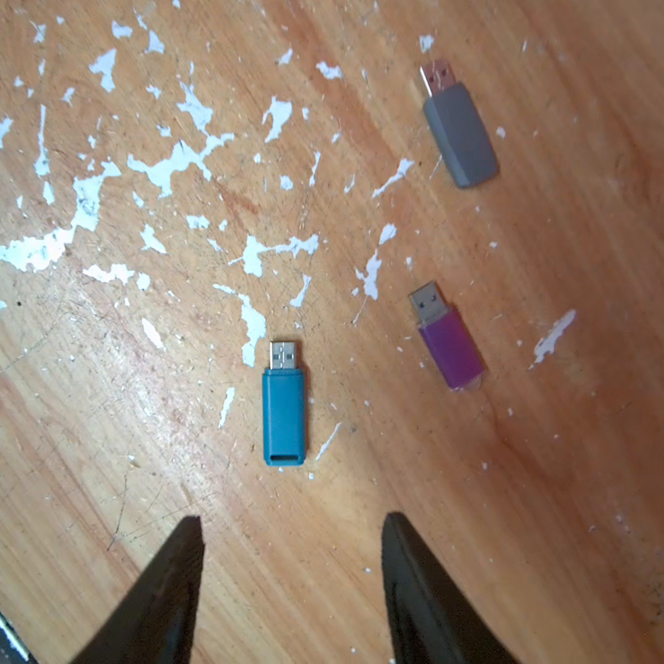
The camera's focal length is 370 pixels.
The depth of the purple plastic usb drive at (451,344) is 17 centimeters.
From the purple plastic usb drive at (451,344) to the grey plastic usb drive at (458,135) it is 9 centimeters.
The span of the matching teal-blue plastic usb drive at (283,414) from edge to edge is 2 centimeters.
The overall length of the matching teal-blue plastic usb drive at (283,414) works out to 6 centimeters.
